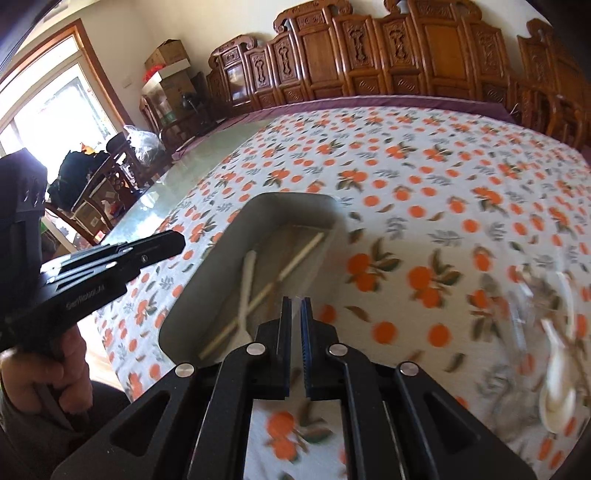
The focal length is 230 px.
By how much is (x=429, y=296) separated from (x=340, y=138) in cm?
37.2

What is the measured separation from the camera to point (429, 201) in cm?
24.7

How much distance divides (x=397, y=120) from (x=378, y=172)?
237mm

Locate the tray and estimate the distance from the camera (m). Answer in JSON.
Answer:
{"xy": [207, 266], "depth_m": 0.229}

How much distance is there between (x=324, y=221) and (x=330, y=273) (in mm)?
78

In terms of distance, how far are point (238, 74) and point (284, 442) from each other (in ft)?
6.286

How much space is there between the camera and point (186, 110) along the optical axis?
145.6cm

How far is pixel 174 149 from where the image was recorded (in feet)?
4.845

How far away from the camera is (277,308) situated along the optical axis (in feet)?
0.729

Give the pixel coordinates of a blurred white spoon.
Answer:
(557, 369)

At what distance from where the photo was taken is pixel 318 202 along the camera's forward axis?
238mm

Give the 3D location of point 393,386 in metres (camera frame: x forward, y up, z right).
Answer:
(0.062, -0.047, 0.034)

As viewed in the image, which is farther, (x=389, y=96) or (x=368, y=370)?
(x=389, y=96)

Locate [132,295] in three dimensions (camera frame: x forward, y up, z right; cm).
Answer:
(32.2, -8.3, -28.5)

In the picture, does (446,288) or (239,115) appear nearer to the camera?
(446,288)

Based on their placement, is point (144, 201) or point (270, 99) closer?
point (144, 201)

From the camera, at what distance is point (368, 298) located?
0.199 meters

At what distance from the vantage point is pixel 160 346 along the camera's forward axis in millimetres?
169

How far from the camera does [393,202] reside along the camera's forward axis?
0.870 ft
